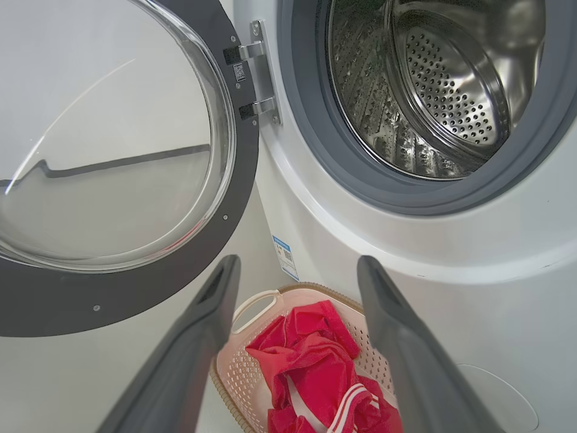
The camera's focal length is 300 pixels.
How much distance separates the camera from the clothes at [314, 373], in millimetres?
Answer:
355 mm
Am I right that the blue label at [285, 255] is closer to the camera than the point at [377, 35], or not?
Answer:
no
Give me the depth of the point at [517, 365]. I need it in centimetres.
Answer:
28.4 cm
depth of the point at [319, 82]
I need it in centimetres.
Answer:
39.5 cm
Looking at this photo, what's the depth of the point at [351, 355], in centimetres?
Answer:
44.0 cm
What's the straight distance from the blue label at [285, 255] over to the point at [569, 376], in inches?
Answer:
17.9 in
